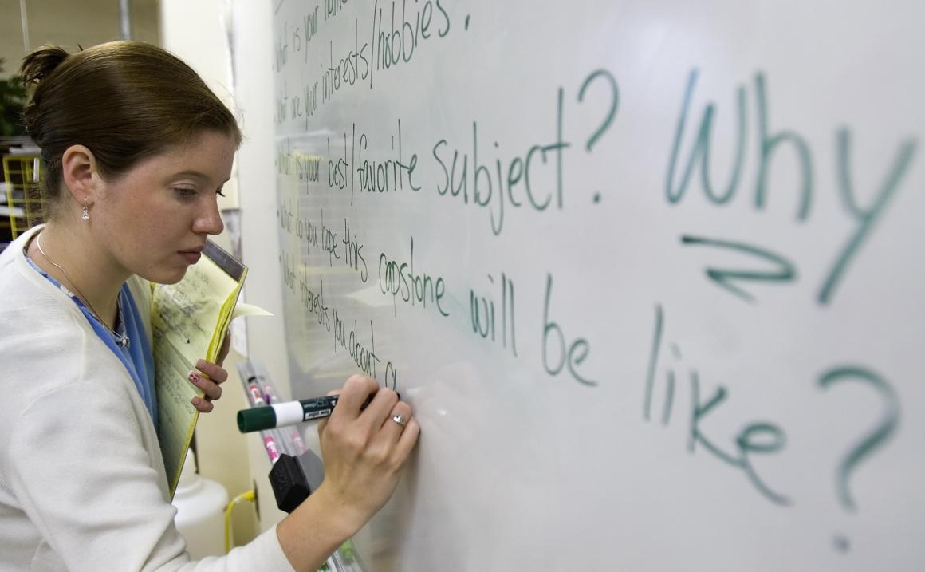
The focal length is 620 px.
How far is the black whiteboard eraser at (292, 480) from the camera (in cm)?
86.6
